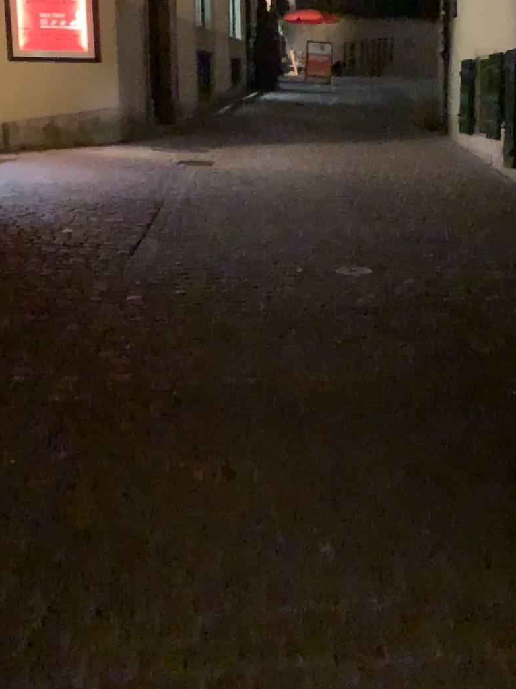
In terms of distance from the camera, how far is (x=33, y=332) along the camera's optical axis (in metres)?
4.70

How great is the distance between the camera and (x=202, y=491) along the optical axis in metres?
3.11

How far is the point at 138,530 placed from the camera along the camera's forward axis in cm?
288

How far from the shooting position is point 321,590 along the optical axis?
2.52 metres

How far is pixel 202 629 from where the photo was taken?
7.83 feet

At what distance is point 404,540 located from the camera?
108 inches

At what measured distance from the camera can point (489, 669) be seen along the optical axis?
217 centimetres

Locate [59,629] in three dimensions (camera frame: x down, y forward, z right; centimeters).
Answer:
(64, 243, -45)

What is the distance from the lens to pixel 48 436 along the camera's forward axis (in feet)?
11.7

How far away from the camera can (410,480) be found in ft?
10.2
